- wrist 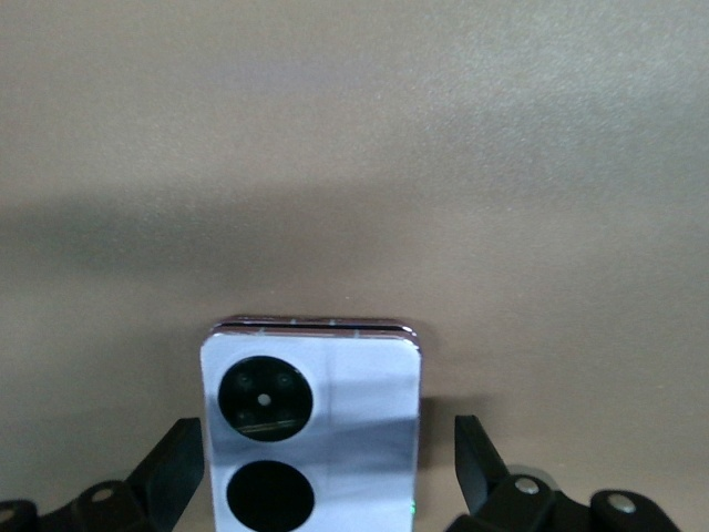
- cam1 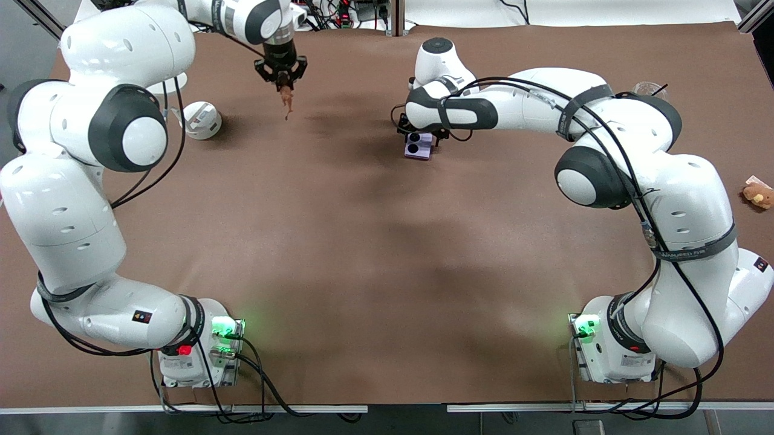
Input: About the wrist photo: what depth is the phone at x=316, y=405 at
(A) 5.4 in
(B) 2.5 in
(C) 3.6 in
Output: A
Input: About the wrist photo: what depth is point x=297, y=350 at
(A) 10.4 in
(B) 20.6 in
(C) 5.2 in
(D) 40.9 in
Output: C
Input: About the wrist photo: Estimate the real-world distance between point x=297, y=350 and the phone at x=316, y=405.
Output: 0.8 in.
